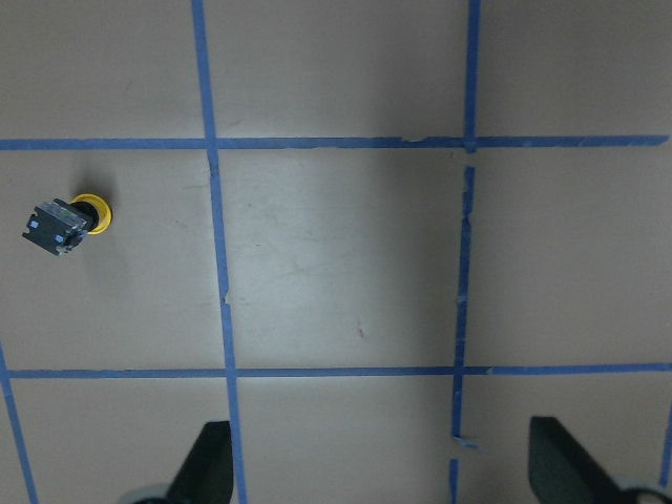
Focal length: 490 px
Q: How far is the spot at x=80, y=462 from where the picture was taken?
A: 550 mm
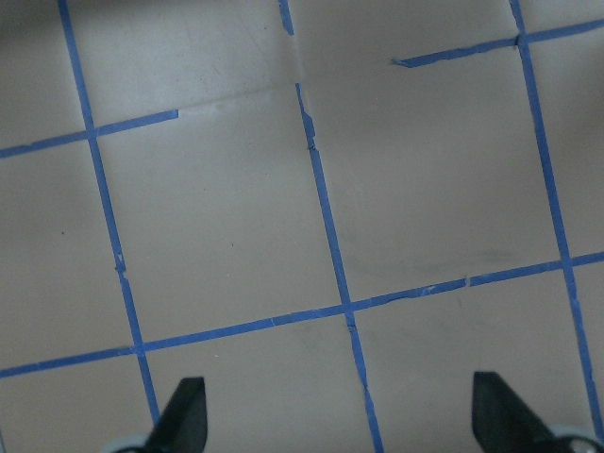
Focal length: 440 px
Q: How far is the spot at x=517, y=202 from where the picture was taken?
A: 468 mm
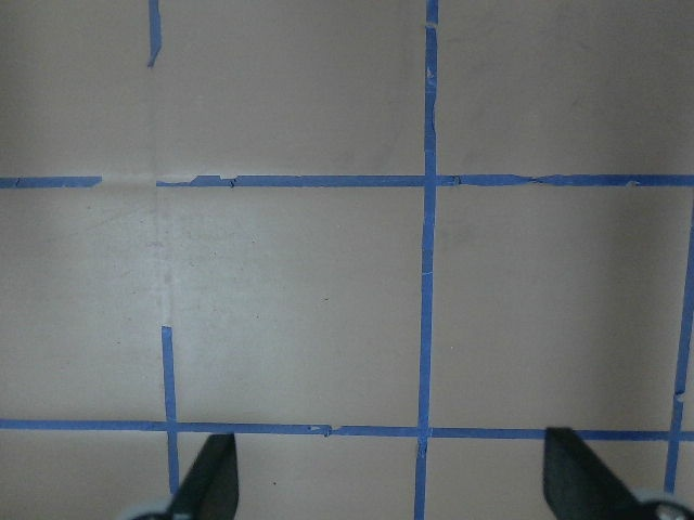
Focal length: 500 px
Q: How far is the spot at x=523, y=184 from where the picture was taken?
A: 450 mm
